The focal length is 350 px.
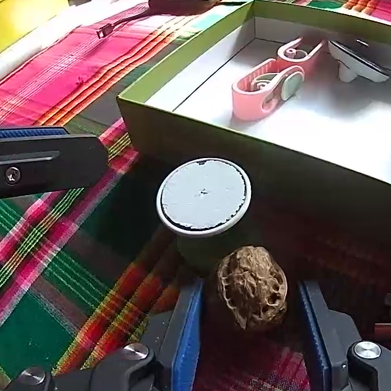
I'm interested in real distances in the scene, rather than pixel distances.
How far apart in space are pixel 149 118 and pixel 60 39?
0.263 meters

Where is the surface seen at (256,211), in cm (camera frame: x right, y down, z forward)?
(2.6, 0.7, 14.9)

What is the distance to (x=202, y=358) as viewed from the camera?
0.114m

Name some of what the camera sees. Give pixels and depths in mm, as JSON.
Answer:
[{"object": "wrinkled brown walnut", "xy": [249, 272], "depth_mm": 104}, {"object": "white lid", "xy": [204, 195], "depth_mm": 120}]

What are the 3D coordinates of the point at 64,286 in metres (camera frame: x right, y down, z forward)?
(-0.059, 0.040, 0.143)

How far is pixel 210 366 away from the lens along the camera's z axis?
4.40 inches

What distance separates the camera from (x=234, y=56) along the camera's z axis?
234 mm

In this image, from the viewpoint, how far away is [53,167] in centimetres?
10.7

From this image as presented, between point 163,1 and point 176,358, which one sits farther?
point 163,1

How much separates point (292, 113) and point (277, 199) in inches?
2.56

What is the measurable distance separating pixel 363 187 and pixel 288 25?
0.168m

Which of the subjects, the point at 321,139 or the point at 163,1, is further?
the point at 163,1

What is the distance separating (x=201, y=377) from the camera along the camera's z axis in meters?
0.110

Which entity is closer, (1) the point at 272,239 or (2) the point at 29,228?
(1) the point at 272,239

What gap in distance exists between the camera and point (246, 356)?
0.367ft

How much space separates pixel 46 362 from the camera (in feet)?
0.399

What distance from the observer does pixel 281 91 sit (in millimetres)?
185

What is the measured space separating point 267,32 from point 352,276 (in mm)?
196
